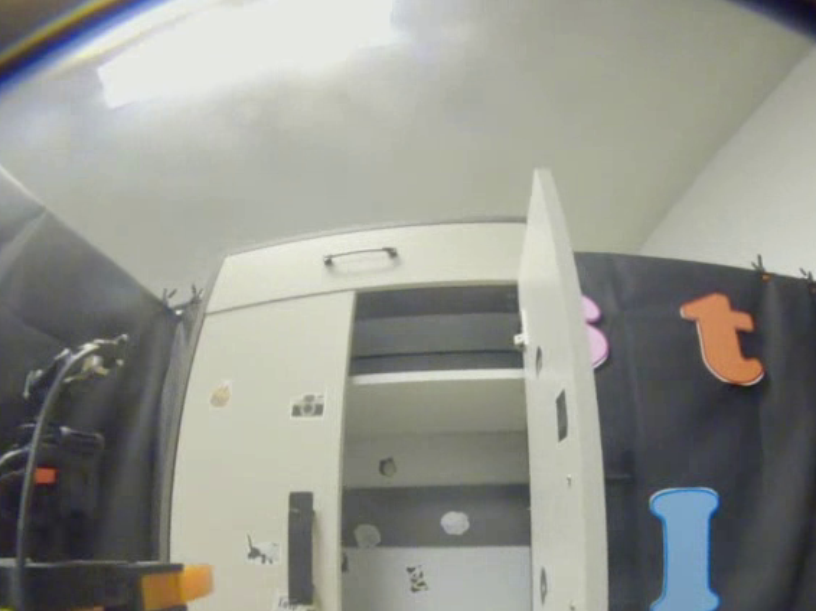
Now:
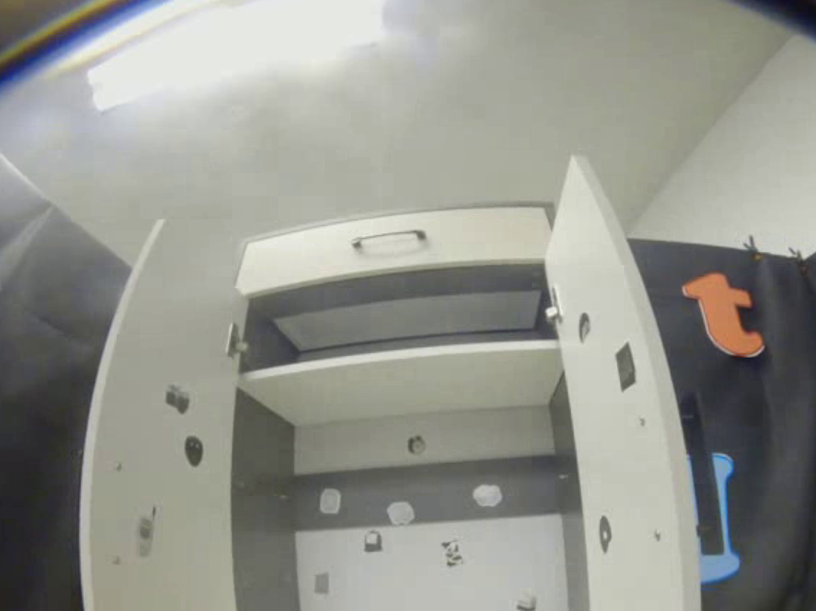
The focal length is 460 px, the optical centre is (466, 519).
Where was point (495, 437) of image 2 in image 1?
[466, 462]
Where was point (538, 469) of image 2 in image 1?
[507, 498]
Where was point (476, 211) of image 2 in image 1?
[454, 227]
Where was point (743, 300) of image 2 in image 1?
[744, 324]
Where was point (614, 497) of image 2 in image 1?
[551, 548]
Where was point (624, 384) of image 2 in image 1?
[562, 429]
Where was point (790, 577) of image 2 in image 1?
out of view
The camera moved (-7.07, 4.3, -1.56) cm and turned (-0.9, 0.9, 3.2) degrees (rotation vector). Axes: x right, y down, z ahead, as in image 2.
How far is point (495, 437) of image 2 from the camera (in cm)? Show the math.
Match in image 1: (466, 462)
Lens distortion: too large to triangulate
Depth by eye ~ 81.6 cm
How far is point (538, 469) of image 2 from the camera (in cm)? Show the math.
Match in image 1: (507, 498)
Lens distortion: small
Corrected for the turn = (507, 498) rotated by (0.9, -0.9, -3.2) degrees = (498, 489)
Parallax in x = 498 - 538 = -40 px
Pixels from centre = 498 - 466 = 32 px
Depth = (focal length * move right - pixels from centre * move ahead) / parallax = (460 * (-7.07) - 32 * (-1.56)) / (-40) = (-3252.2 - (-49.92)) / (-40) = -3202.28 / (-40) = 80.1 cm
